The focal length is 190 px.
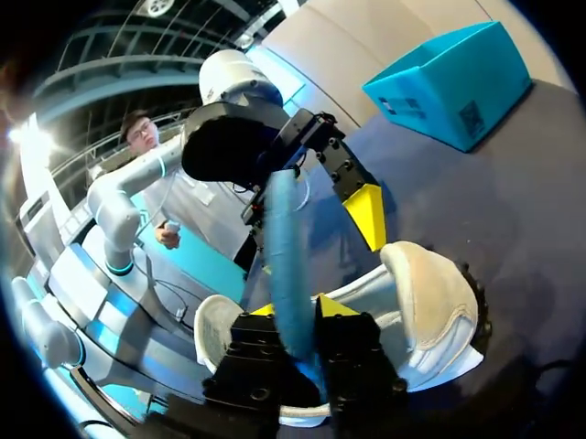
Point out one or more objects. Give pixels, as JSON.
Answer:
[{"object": "insole", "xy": [286, 248]}]

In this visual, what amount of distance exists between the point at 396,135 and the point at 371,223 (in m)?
0.393

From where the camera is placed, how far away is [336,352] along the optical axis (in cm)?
6.2

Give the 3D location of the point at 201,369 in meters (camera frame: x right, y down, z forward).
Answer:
(-0.384, 0.533, 0.485)

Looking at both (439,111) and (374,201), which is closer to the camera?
(374,201)

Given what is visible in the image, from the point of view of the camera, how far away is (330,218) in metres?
0.420

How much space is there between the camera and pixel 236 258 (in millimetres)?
915

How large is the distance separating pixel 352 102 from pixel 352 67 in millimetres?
378

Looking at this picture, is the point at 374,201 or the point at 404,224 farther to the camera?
the point at 404,224

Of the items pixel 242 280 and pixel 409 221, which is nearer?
pixel 409 221

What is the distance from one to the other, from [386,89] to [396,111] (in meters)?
0.078

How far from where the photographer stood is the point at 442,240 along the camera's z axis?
0.567 ft

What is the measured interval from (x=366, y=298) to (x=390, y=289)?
0.064ft

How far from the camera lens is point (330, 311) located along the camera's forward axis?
9.2 centimetres

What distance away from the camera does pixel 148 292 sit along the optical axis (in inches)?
18.83

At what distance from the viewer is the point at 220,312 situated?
11.4cm

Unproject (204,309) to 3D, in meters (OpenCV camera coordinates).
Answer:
(-0.066, 0.055, 0.104)

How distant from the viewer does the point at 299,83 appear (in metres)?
1.367
